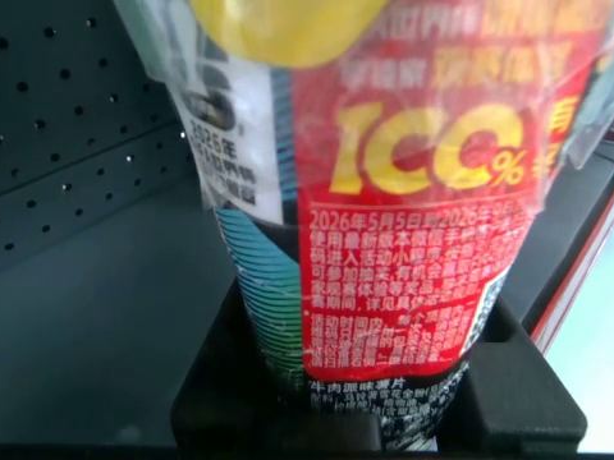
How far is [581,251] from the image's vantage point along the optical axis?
0.365m

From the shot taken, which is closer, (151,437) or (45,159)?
(151,437)

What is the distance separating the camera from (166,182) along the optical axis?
1.209 feet

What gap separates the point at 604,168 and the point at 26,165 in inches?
21.55

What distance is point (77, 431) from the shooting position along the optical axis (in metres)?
0.230

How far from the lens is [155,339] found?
0.272 metres

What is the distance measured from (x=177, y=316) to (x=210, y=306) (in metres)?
0.023

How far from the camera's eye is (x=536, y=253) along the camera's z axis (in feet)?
1.157

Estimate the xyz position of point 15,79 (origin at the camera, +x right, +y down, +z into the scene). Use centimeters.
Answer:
(-16.6, -8.6, 24.4)

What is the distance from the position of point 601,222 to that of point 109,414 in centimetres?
44.3

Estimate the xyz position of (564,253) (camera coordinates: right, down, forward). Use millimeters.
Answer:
(227, 21, 358)

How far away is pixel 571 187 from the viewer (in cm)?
42.6

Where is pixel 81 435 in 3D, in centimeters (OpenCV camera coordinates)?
(-12.3, 11.2, 22.9)

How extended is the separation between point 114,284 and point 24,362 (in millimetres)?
69

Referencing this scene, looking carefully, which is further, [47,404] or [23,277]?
[23,277]

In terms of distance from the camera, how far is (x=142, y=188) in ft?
1.156

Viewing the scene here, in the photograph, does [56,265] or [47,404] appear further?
[56,265]

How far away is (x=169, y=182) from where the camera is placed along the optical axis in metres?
0.371

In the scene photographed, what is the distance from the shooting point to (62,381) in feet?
0.815

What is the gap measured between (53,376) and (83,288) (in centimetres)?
6.4

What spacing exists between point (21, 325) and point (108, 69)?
0.175 meters
